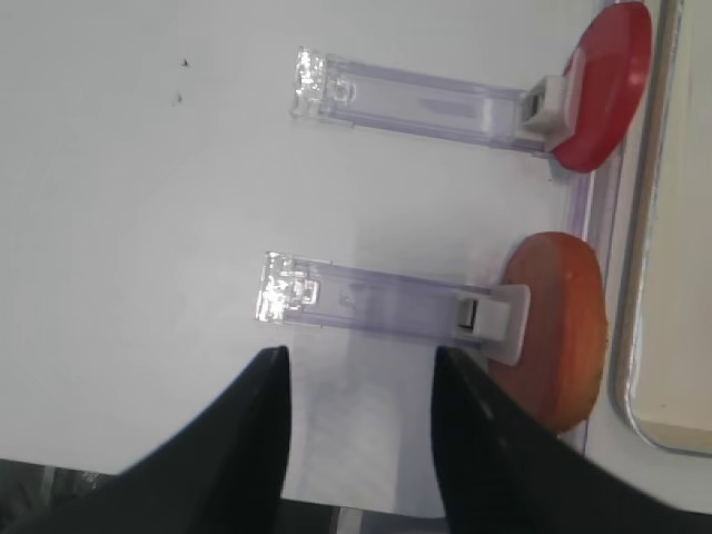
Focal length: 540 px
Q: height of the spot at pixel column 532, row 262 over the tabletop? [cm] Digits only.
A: 5.8
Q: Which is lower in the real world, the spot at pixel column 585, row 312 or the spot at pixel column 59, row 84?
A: spot at pixel column 59, row 84
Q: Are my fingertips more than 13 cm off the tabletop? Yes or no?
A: Yes.
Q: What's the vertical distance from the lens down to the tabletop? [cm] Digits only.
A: 30.3
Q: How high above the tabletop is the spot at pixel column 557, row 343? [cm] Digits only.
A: 9.1
